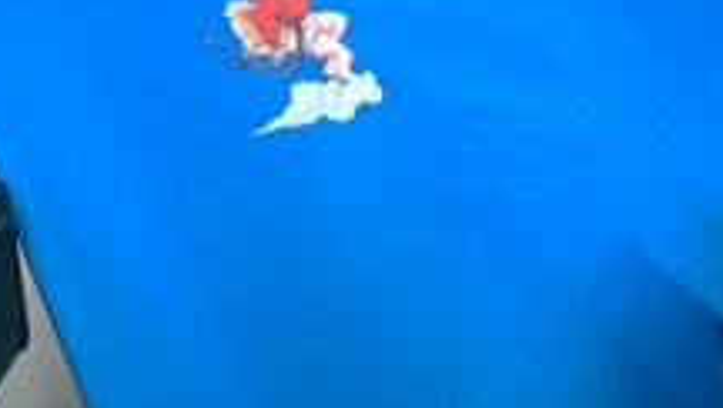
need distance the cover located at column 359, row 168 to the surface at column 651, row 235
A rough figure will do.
4 cm.

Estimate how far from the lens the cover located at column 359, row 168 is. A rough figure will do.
10 cm.

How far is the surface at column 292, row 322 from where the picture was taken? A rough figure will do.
9 cm.

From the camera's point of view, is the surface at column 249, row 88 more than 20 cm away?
No.

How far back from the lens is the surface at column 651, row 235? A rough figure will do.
10 cm.

